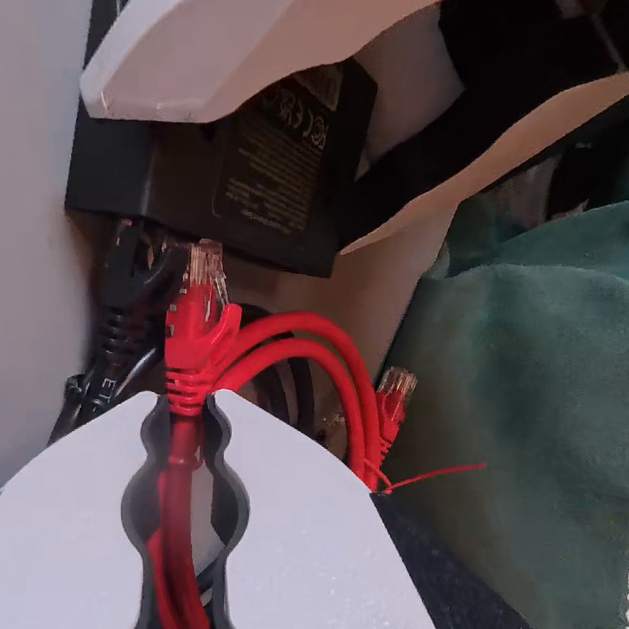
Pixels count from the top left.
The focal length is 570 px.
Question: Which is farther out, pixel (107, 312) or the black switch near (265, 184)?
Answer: black switch near (265, 184)

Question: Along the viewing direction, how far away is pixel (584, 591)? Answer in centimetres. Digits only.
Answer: 26.7

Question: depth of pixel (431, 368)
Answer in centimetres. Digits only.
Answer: 30.9

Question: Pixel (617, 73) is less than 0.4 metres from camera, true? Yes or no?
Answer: yes

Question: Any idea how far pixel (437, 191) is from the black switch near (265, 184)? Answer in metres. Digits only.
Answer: 0.054

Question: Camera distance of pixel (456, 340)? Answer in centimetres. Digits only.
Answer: 31.4

